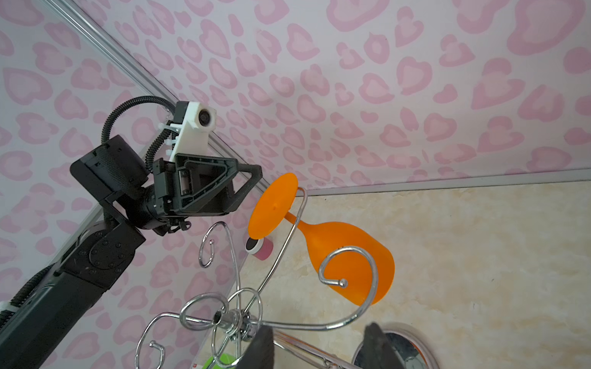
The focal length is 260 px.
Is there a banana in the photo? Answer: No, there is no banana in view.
Camera-wise, the rack located at (236, 315) or pixel (262, 2), which is closer? Answer: The rack located at (236, 315)
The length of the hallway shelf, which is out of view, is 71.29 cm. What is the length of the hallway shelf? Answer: The hallway shelf is 71.29 cm long.
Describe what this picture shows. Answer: A black robot arm with a gripper is next to a shiny metal rack with curled hooks, where an orange goblet-shaped item is hanging, with pink heart-patterned panels behind.
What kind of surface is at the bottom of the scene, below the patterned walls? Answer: It is a pale beige surface with a marbled, stone-like look.
